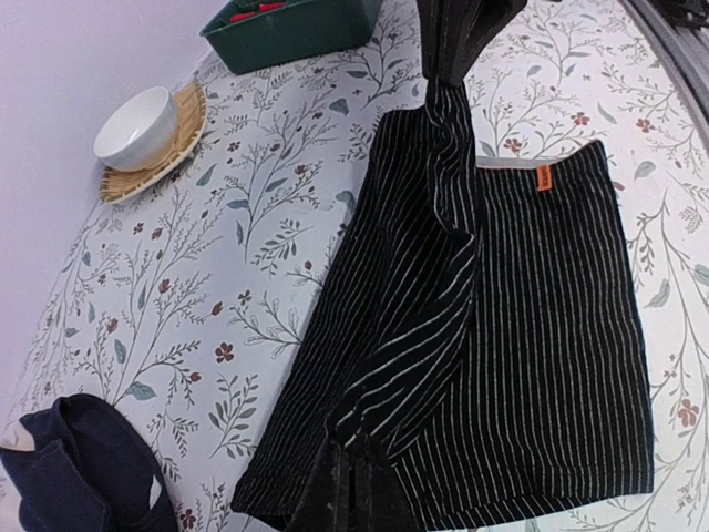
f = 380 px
From where this photo was taken, how far away is pixel x=216, y=194? I need it in metres. Digits only.
Answer: 0.358
From where this photo was taken, how far away is pixel x=228, y=410? I need it in metres. Digits only.
Answer: 0.238
From where this photo was taken, how far away is pixel x=326, y=331? I need it in metres. Digits only.
Answer: 0.239
